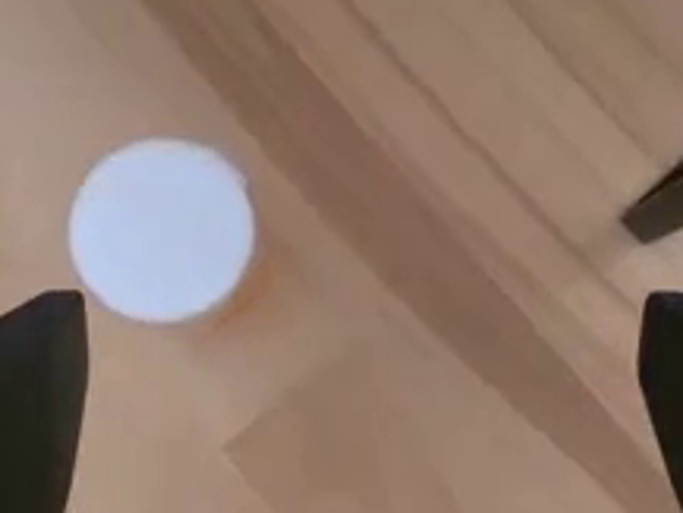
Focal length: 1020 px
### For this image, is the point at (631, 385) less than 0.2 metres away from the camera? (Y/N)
N.

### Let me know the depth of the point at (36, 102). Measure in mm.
About 319 millimetres.

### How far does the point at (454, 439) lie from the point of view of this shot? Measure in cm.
About 30.6 centimetres.

